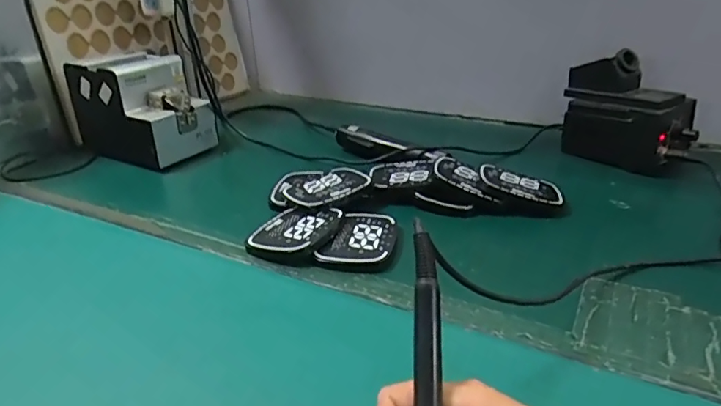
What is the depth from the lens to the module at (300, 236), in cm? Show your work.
Edges: (246, 250), (344, 213)
True size parallel to the image plane ≈ 11.6 cm
Size in the image = √((344 - 246)² + (250 - 213)²) = 105 px
Focal length ≈ 510 px
Distance from the camera = focal length × true size / size in the image = 510 × 11.6 / 105 = 56.3 cm
